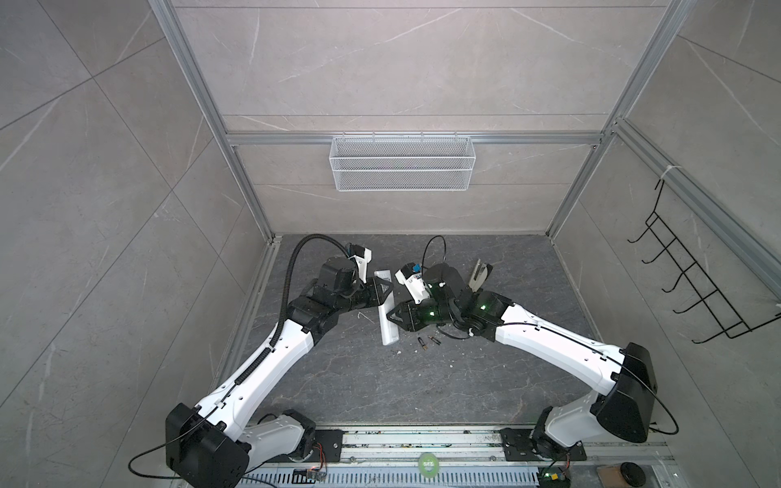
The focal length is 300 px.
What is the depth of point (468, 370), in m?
0.88
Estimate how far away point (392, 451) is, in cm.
74.7
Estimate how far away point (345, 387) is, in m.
0.84
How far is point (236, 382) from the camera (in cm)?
42.2
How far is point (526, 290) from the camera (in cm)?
106.0
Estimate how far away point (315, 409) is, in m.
0.81
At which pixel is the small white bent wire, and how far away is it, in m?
(359, 312), 0.999 m
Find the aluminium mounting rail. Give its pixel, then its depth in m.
(386, 448), 0.760 m
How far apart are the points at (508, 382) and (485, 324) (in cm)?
44.1
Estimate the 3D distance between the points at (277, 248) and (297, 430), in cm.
75.7
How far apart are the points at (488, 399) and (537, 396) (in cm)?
14.1
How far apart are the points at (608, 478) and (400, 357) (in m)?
0.58
